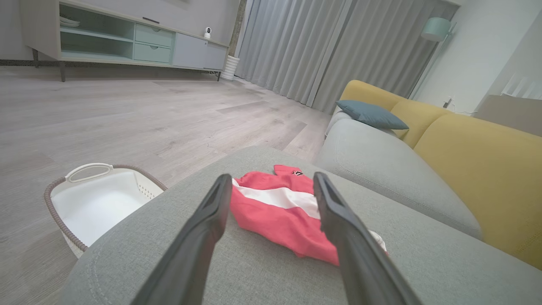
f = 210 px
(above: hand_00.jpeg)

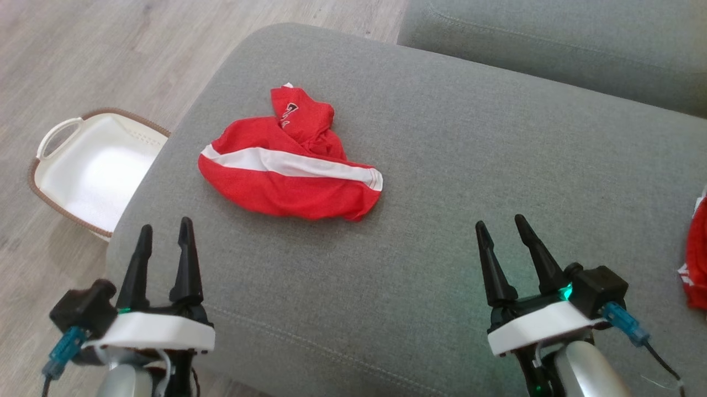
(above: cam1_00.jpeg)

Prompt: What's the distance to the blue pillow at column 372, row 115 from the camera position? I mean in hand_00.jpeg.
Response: About 1.67 meters.

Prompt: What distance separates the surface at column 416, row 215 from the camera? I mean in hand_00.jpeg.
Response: 0.47 meters.

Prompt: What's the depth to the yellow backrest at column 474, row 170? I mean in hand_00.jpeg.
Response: I'd estimate 0.86 meters.

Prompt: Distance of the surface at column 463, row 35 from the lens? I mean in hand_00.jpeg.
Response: Roughly 2.25 meters.

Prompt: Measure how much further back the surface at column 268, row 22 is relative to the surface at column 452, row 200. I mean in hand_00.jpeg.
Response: Something like 2.82 meters.

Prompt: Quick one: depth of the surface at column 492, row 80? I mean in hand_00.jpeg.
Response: Its depth is about 1.45 meters.

